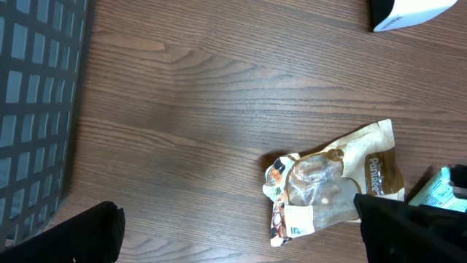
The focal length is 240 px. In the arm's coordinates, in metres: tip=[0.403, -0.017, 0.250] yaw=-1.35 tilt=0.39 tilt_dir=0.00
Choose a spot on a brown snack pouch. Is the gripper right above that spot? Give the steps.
Brown snack pouch: at (315, 182)
Where the gripper would land: (218, 141)
Error right in the picture ~ 0.135 m
Error up in the picture ~ -0.053 m
Picture right, in the arm's axes = (cos(yaw), sin(yaw)) = (cos(-1.35), sin(-1.35)) = (0.219, -0.976)
Picture up, in the arm's axes = (-sin(yaw), cos(yaw)) = (0.976, 0.219)
Move = error right * picture right + error up * picture up = 0.135 * (0.219, -0.976) + (-0.053) * (0.976, 0.219) = (-0.022, -0.143) m
Goal = tip + move = (0.403, -0.017) + (-0.022, -0.143) = (0.381, -0.160) m
Distance to move = sqrt((-0.022)**2 + (-0.143)**2) = 0.145 m
Lined up (within 0.02 m)? 0.145 >= 0.02, so no
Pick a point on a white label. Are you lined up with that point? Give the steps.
White label: at (297, 214)
Where the gripper would land: (218, 141)
Error right in the picture ~ 0.110 m
Error up in the picture ~ -0.098 m
Picture right, in the arm's axes = (cos(yaw), sin(yaw)) = (cos(-1.35), sin(-1.35)) = (0.219, -0.976)
Picture up, in the arm's axes = (-sin(yaw), cos(yaw)) = (0.976, 0.219)
Move = error right * picture right + error up * picture up = 0.110 * (0.219, -0.976) + (-0.098) * (0.976, 0.219) = (-0.072, -0.129) m
Goal = tip + move = (0.403, -0.017) + (-0.072, -0.129) = (0.331, -0.146) m
Distance to move = sqrt((-0.072)**2 + (-0.129)**2) = 0.148 m
Lined up (within 0.02 m)? 0.148 >= 0.02, so no
